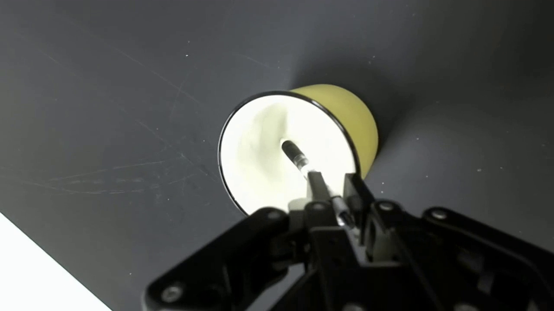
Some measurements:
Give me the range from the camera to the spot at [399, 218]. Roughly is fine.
Approx. 12 cm.
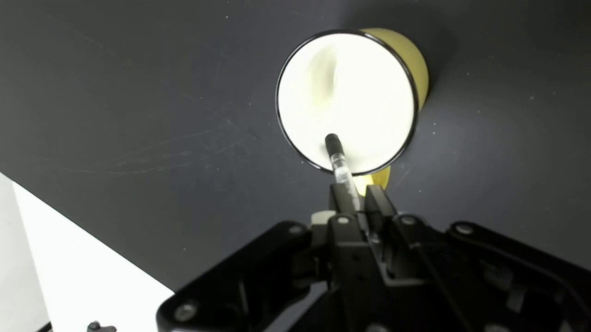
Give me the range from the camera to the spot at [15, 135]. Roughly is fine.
Approx. 64 cm.
